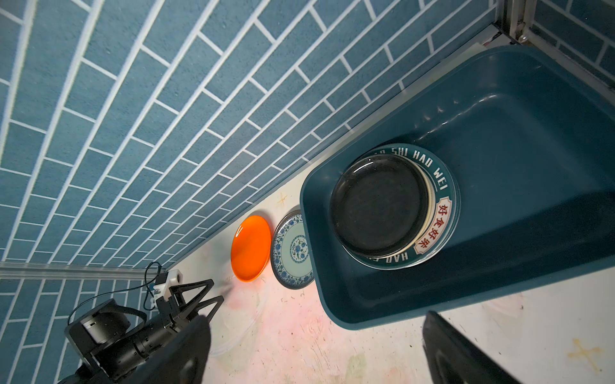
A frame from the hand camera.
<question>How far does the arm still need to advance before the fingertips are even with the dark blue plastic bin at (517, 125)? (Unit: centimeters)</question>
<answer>23.5 cm</answer>
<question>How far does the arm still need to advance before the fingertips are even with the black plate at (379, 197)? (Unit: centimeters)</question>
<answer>23.3 cm</answer>
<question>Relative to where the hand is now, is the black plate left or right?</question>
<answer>right</answer>
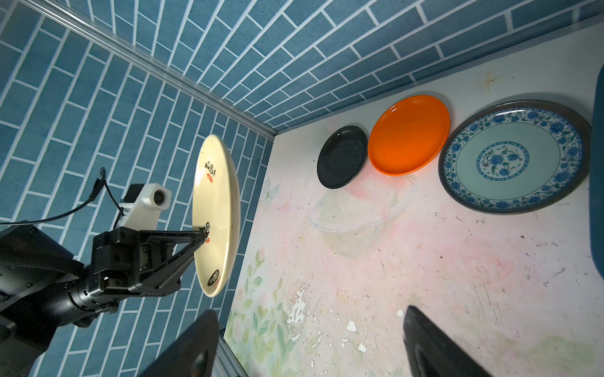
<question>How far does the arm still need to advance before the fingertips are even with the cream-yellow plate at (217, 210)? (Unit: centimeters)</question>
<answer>14.5 cm</answer>
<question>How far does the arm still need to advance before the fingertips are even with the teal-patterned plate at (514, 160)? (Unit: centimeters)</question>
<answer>21.2 cm</answer>
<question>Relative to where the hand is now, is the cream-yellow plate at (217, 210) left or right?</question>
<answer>left</answer>
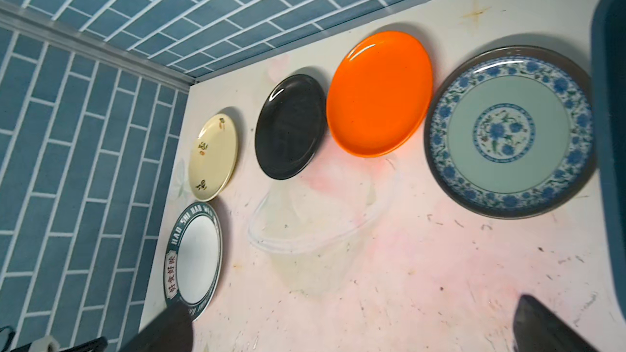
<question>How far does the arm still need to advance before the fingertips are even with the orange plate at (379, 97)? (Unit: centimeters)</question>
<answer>31.9 cm</answer>
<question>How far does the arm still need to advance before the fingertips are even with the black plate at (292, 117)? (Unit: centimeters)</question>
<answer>38.6 cm</answer>
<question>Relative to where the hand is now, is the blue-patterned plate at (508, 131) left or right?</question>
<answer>right</answer>
